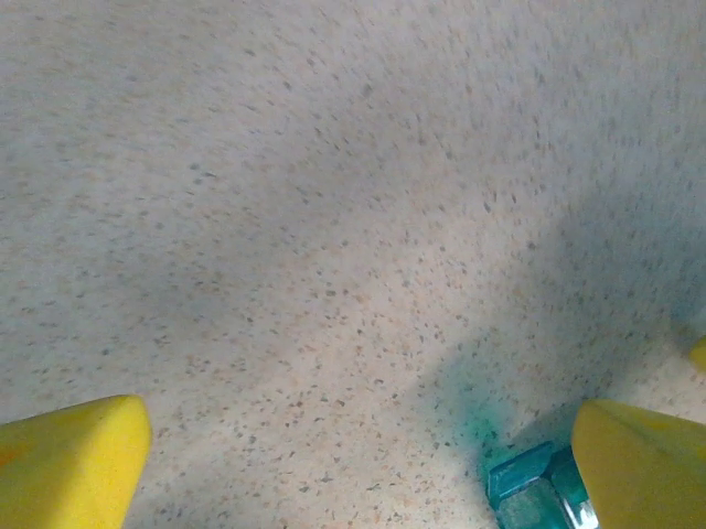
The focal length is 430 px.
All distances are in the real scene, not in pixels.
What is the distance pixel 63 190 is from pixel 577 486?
308 mm

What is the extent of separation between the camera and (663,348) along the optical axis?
224 millimetres

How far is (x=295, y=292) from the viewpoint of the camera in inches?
9.03

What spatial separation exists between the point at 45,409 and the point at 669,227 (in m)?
0.347

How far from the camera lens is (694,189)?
24.0 cm

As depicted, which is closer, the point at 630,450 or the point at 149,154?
the point at 630,450

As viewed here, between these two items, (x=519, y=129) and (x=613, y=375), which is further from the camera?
(x=519, y=129)

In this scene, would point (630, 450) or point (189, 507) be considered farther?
point (189, 507)

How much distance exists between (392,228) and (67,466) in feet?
0.616

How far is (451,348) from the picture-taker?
0.224 meters

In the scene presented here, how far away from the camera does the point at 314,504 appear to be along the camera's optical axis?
0.689ft

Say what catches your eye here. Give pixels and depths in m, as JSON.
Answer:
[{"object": "pill box", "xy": [535, 494], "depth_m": 0.199}]

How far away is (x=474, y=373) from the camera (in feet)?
0.727

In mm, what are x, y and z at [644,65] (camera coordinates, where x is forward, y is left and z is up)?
(254, -175, 119)

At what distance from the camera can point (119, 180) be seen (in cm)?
24.1

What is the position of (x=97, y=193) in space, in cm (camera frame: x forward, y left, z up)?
(24.0, 14.4, 4.0)

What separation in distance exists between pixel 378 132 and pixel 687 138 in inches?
7.04

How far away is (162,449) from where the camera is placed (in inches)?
8.46
